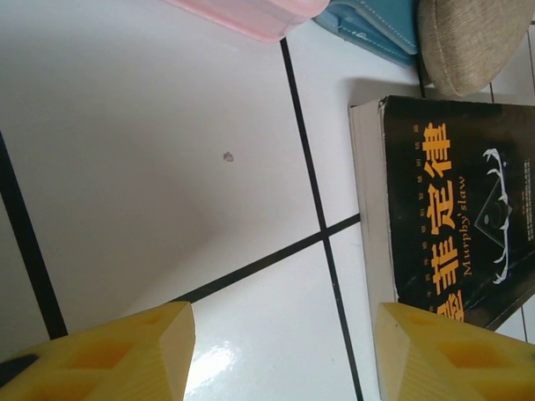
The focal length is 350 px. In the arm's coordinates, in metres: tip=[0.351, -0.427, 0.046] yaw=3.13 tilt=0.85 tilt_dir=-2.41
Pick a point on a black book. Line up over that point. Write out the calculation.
Black book: at (458, 207)
Spot straight below the gripper: (222, 296)
Error right in the image: about 0.136 m
Error up in the image: about 0.032 m
Image right, in the arm's axes = (cos(yaw), sin(yaw)) = (cos(3.13), sin(3.13)) = (-1.000, 0.012)
Image up, in the arm's axes = (-sin(yaw), cos(yaw)) = (-0.012, -1.000)
Move = error right * image right + error up * image up = 0.136 * (-1.000, 0.012) + 0.032 * (-0.012, -1.000) = (-0.136, -0.030) m
Target = tip + move = (0.351, -0.427) + (-0.136, -0.030) = (0.215, -0.457) m
Length of the move = sqrt((-0.136)^2 + (-0.030)^2) = 0.139 m
Already lined up (within 0.02 m)? 0.139 >= 0.02, so no
